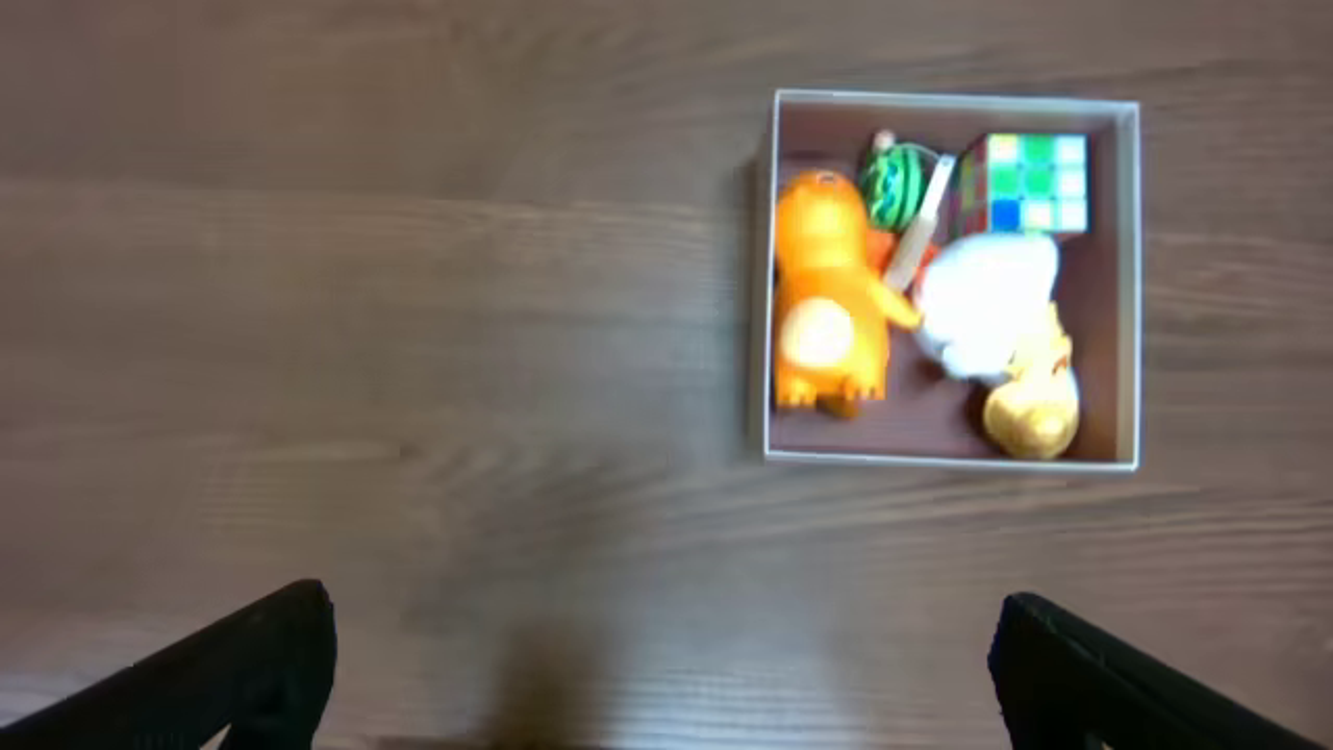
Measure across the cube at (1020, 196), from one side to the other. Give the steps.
Physical size ≈ 5.8 cm
Edge pixels: (1020, 134), (1020, 232)
Size in pixels = 232 − 134 = 98 px
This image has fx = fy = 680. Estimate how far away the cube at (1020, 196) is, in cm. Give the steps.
Depth = focal length × physical size ÷ size in pixels = 680 × 5.8 ÷ 98 = 40.2 cm
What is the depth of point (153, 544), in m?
0.432
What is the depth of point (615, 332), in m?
0.438
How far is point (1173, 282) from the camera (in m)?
0.437
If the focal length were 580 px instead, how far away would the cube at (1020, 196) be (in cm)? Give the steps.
Depth = focal length × physical size ÷ size in pixels = 580 × 5.8 ÷ 98 = 34.3 cm
